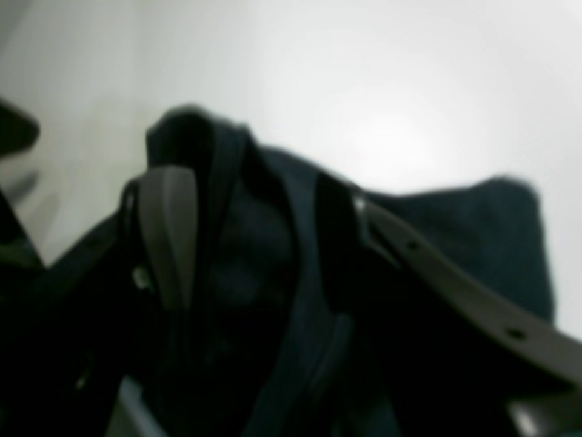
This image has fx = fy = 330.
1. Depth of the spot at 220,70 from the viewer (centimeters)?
Depth: 24.6 cm.
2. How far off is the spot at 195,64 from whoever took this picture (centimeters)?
Roughly 24.8 cm from the viewpoint.
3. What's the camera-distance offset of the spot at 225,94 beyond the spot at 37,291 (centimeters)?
17.8 cm more distance.
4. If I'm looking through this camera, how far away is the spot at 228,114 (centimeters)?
It's about 23.2 cm away.
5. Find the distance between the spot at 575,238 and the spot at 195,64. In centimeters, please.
It comes to 26.9 cm.
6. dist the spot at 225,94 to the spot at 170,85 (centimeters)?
Best guess: 4.4 cm.
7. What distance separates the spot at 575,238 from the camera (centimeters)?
20.3 cm.
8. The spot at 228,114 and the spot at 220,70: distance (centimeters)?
Estimated: 4.1 cm.
